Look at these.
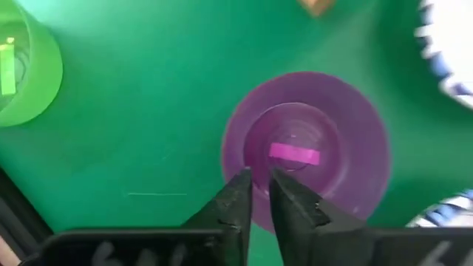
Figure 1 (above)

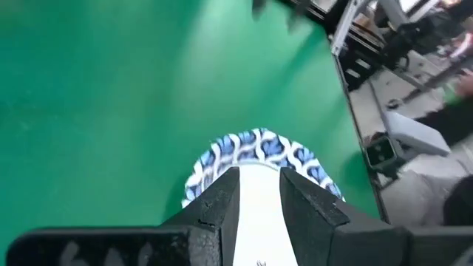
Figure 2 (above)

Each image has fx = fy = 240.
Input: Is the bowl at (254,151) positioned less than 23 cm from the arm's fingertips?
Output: yes
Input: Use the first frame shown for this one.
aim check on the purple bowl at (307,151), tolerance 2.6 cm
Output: no
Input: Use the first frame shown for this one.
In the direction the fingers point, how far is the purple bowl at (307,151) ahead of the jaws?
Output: ~8.9 cm
